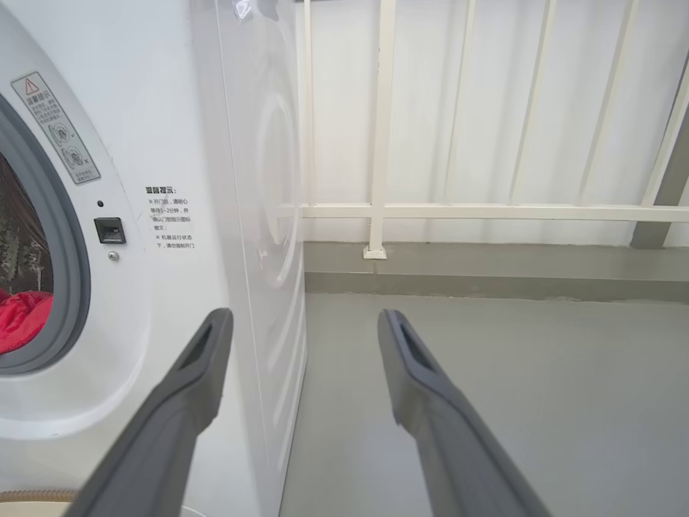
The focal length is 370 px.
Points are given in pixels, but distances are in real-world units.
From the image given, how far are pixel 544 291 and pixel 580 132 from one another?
0.449 meters

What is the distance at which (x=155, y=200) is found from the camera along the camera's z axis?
243 millimetres

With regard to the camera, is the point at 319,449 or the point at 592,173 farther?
the point at 592,173

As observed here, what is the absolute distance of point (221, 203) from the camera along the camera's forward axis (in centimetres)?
26.0

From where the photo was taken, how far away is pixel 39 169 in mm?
256

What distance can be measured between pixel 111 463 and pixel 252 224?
0.974 feet

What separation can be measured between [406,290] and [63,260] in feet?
3.142

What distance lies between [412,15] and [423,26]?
0.126ft

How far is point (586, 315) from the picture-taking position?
42.18 inches

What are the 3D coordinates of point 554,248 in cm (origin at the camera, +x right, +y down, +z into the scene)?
(67.7, -2.7, 130.8)

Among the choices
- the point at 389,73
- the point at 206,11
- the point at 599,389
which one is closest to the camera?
the point at 206,11

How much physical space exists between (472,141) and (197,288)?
1.055 metres

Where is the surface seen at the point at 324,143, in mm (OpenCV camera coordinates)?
(-62, -335, 1124)

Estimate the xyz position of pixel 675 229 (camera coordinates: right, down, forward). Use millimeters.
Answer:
(1041, -88, 1298)

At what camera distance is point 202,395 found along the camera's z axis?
73 mm

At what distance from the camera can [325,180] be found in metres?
1.164

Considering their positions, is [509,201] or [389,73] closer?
[389,73]

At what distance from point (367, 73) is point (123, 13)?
0.944 metres

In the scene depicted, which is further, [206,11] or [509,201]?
[509,201]

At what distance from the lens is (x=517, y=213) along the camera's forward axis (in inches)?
46.75

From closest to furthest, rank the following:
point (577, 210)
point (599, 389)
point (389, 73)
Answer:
point (599, 389)
point (389, 73)
point (577, 210)

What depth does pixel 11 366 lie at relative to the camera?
0.326 metres

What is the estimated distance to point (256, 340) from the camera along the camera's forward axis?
36.3 centimetres
